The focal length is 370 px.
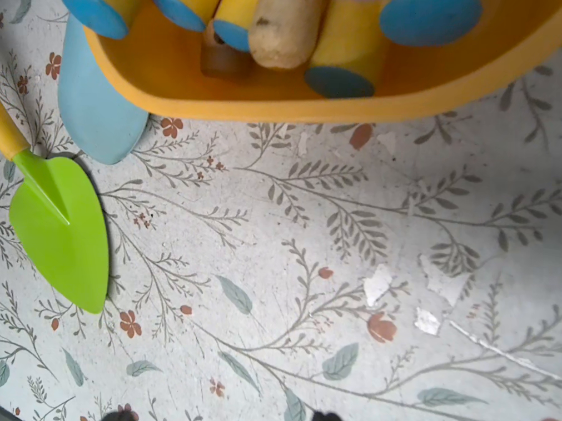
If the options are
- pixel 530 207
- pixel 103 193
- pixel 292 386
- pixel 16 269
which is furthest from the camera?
pixel 16 269

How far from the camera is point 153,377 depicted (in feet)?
0.757

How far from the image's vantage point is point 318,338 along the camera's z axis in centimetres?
18.9

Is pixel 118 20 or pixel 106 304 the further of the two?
pixel 106 304

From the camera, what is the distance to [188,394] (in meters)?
0.222

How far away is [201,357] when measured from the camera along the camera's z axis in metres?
0.215

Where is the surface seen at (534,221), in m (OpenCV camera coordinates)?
(0.091, 0.004, 0.155)

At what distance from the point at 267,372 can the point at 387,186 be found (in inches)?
4.31

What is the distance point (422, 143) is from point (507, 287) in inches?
2.42

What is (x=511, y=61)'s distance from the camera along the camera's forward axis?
95 mm

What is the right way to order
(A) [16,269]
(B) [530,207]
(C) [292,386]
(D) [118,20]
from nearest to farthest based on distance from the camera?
(D) [118,20] → (B) [530,207] → (C) [292,386] → (A) [16,269]

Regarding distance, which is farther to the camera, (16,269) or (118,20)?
(16,269)

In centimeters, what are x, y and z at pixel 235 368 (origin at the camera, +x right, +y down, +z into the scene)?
(-2.7, 8.3, 20.8)

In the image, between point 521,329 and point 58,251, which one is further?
point 58,251

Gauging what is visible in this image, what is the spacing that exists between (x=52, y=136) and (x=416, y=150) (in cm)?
23.1

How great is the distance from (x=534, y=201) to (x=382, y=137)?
58mm

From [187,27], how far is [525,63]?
11.3cm

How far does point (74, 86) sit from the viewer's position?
21.7 centimetres

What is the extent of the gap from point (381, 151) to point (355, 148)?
0.011m

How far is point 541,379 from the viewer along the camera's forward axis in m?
0.159

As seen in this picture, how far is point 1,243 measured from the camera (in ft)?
0.913

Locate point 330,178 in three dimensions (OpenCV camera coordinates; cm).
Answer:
(2.1, -1.4, 17.9)

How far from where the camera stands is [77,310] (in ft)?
0.825
